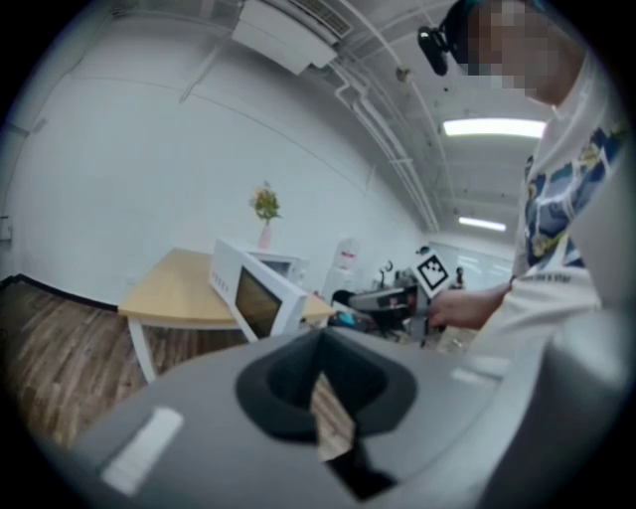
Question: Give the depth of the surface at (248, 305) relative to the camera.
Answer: Its depth is about 42.9 cm.

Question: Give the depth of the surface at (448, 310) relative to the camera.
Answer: Its depth is about 22.1 cm.

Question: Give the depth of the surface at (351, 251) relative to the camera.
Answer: Its depth is about 203.4 cm.

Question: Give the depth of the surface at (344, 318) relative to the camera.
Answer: Its depth is about 151.0 cm.

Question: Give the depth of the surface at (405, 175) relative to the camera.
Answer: Its depth is about 225.5 cm.

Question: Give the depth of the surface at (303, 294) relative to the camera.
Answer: Its depth is about 30.5 cm.

